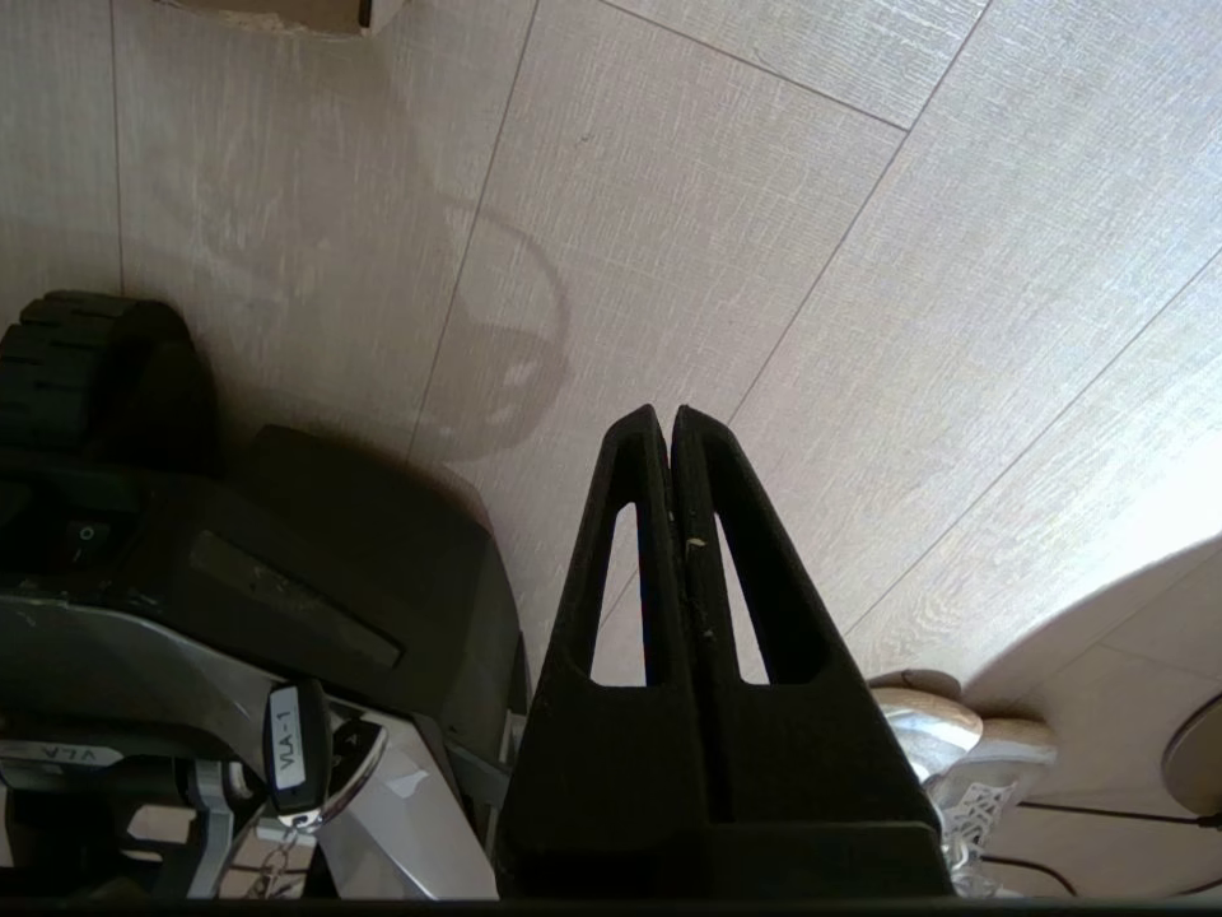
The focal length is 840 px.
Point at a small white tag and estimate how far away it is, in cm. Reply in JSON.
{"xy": [281, 704], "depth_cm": 35.8}
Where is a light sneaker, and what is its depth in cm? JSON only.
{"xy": [932, 721], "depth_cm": 71.5}
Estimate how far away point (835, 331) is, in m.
0.51
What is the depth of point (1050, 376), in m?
0.52
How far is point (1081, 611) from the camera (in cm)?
67.6
